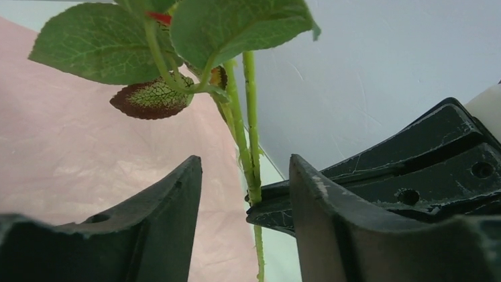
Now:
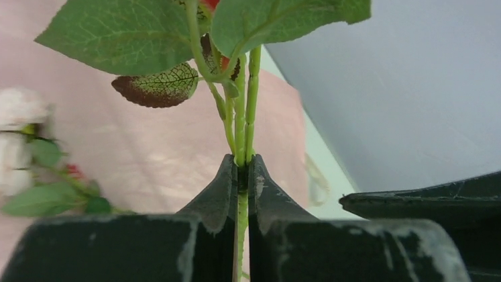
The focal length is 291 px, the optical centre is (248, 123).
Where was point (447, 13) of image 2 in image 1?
[346, 7]
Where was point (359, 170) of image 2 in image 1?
[284, 160]
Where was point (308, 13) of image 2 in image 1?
moved
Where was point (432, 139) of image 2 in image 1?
[345, 123]
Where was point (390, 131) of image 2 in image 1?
[309, 119]
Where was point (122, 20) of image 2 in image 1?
moved
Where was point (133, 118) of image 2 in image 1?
[28, 125]
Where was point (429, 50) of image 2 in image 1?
[335, 41]
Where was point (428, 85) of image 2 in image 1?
[337, 73]
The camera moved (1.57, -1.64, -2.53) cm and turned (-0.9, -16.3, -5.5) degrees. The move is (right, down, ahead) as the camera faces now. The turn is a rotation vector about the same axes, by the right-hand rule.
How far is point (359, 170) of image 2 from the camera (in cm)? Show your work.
In image 1: (284, 160)
Lens distortion: small
Without the rotation = (284, 160) rotated by (0.9, 16.3, 5.5) degrees = (369, 166)
Disparity in x = 369 - 359 = 10 px
Pixels from centre = 369 - 248 = 121 px
Depth = (focal length * move right - pixels from centre * move ahead) / disparity = (291 * 1.57 - 121 * (-2.53)) / 10 = (456.87 - (-306.13)) / 10 = 763 / 10 = 76.3 cm
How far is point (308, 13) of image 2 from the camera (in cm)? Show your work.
In image 1: it moved, so can't triangulate
Depth by eye: about 8.8 cm
